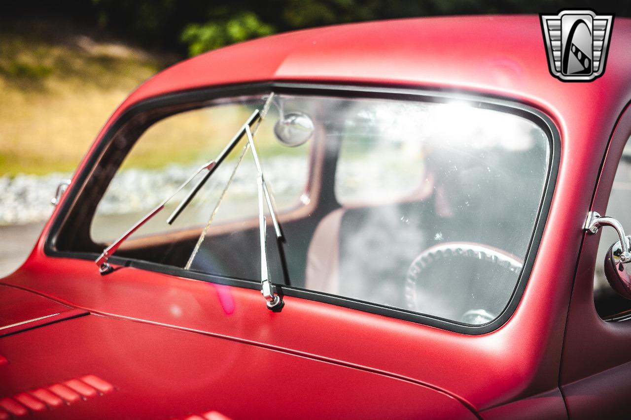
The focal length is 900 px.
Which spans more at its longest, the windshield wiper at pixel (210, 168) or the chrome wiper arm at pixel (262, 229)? the windshield wiper
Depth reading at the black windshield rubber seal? 1.84 meters
